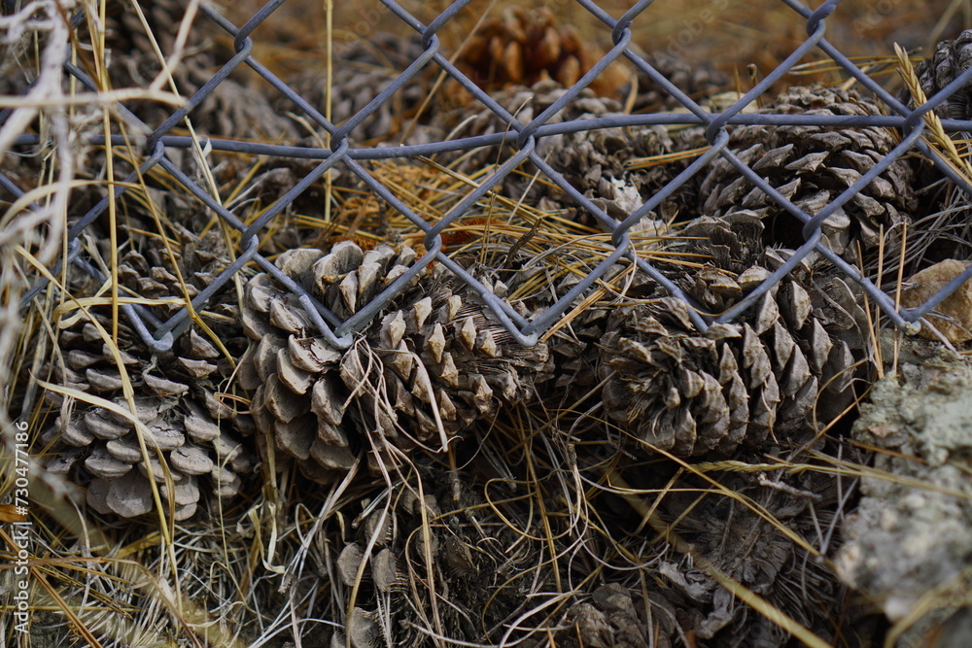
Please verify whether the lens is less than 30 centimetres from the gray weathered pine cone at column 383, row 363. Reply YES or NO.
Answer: NO
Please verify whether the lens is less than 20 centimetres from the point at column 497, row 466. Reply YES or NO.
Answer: NO
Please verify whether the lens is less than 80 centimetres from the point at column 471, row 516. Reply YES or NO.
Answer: YES
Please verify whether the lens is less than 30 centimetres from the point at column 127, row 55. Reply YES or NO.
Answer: NO
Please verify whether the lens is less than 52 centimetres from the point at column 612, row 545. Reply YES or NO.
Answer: YES
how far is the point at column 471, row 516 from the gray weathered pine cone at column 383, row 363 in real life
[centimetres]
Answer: 7.4 centimetres
